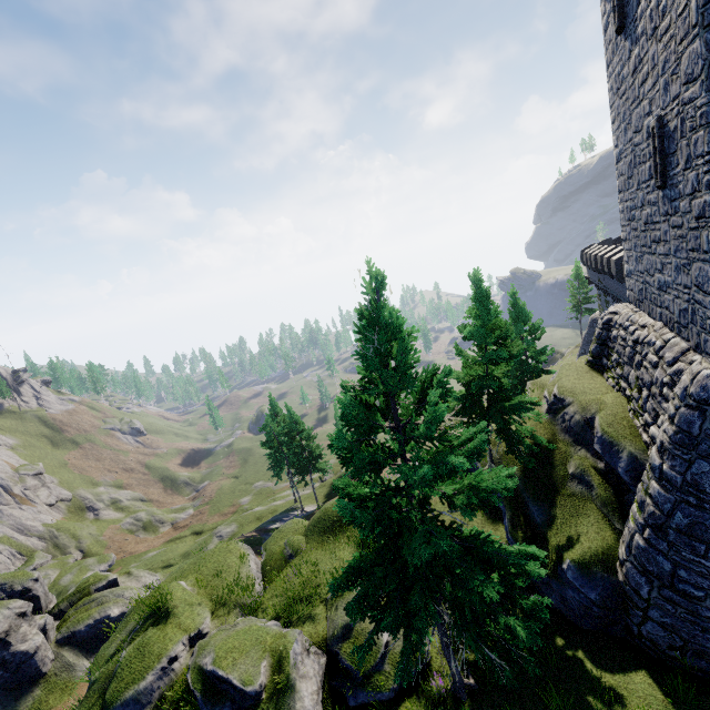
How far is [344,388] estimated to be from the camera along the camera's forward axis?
8.53 m

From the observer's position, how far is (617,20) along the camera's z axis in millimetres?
12156

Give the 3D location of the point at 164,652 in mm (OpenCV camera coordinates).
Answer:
(-6682, 10462, 12469)

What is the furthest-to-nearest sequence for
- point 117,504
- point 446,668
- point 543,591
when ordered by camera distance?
point 117,504, point 543,591, point 446,668

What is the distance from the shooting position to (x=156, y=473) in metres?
75.6

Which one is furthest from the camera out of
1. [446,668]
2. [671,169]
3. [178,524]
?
[178,524]

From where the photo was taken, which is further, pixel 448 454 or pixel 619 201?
pixel 619 201

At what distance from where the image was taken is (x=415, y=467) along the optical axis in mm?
7715

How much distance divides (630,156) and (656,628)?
1572 centimetres

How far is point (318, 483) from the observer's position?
185 ft

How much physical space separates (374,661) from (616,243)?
49857 mm

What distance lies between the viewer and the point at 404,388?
8070 millimetres

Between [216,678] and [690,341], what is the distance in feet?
57.5

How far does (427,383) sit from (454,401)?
775 centimetres

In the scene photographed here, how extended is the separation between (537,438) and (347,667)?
35.5ft

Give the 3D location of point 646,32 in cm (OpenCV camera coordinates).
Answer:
(858, -950, 1046)

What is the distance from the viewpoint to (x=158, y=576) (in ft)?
89.1

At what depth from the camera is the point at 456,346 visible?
53.5ft

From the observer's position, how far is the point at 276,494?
59594 mm

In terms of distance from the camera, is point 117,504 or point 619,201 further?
point 117,504

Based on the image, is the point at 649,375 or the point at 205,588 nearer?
the point at 649,375

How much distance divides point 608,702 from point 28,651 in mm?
26631

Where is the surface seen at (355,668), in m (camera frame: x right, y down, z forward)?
(0.02, 10.00, 11.33)
